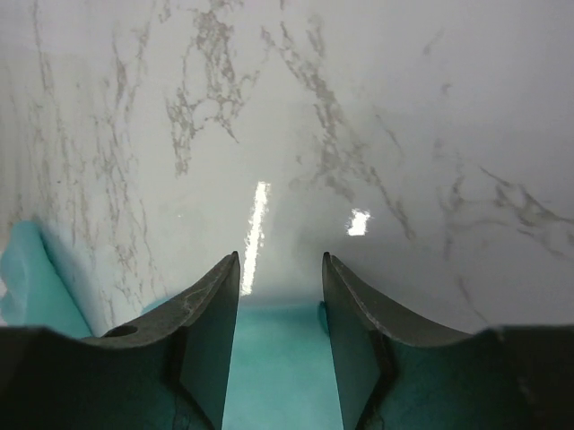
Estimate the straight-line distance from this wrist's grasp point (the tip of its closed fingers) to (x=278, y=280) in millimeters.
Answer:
26

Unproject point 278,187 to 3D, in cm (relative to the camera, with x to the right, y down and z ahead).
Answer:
(-0.3, -1.3, 16.8)

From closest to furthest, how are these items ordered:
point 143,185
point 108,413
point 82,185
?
1. point 108,413
2. point 143,185
3. point 82,185

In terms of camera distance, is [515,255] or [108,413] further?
[515,255]

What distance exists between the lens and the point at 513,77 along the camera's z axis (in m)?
0.108

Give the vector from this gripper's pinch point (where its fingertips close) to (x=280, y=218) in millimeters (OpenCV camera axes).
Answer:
(-1, -20, 20)

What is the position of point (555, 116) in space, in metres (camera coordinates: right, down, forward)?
(0.080, -0.029, 0.102)

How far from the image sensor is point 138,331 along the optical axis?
0.238 feet

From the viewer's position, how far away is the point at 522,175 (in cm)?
10.8

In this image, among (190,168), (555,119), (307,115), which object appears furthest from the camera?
(190,168)

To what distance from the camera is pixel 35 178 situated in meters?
0.371

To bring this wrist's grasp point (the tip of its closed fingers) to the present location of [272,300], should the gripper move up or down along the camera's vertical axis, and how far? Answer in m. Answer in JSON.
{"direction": "down", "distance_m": 0.022}

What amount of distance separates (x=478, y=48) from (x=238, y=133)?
0.368ft

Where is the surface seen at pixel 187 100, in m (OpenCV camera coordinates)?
(-0.057, -0.068, 0.205)

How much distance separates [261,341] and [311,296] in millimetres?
38

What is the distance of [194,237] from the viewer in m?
0.211

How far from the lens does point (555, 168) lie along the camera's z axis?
10.3cm

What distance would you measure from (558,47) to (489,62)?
0.057 feet

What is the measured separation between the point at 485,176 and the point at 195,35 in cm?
16.9

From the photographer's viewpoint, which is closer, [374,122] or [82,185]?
[374,122]

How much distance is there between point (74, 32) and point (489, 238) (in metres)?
0.339

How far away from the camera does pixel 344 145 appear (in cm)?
14.5

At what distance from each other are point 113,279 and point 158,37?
184mm

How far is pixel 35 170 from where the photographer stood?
0.370 metres

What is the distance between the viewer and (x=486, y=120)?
113mm

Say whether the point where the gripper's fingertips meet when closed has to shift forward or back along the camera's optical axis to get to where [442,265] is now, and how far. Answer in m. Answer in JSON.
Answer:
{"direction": "back", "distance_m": 0.024}

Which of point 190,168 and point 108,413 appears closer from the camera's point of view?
point 108,413
